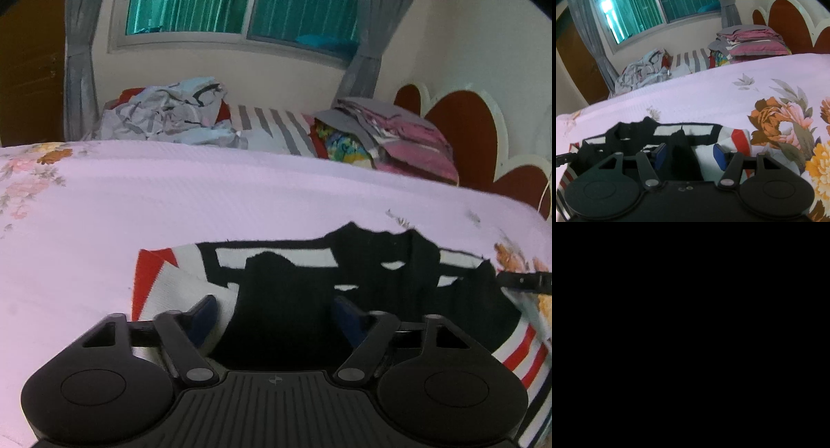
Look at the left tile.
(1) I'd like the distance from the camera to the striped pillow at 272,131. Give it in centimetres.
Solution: 120.6 centimetres
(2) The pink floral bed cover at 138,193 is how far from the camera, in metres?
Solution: 0.247 metres
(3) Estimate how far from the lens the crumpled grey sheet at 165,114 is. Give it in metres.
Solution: 0.908 metres
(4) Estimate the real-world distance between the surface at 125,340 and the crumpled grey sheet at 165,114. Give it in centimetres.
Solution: 108.7 centimetres
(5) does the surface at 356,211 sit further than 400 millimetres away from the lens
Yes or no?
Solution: no
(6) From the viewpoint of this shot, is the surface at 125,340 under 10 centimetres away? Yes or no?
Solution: yes
